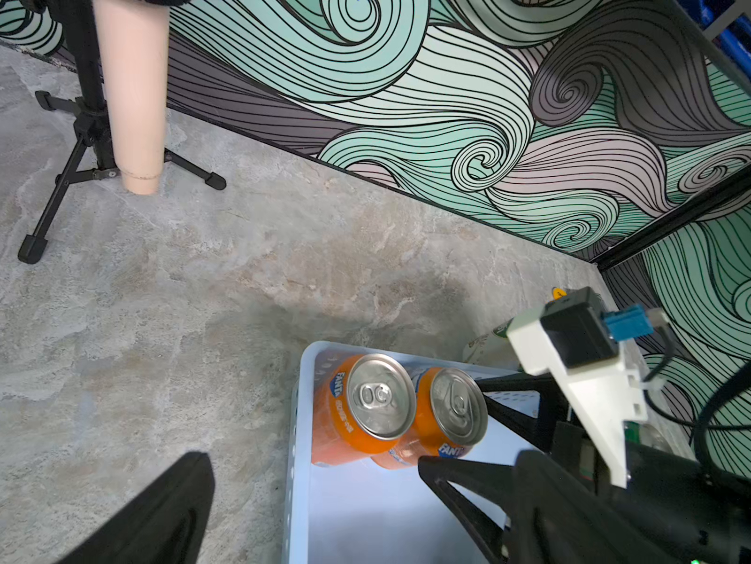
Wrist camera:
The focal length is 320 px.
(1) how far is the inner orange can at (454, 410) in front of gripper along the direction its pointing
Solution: Still 0.109 m.
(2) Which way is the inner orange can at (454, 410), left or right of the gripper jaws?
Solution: From what I can see, right.
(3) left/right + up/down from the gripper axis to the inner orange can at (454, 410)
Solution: Shift 0.069 m right and 0.095 m down.
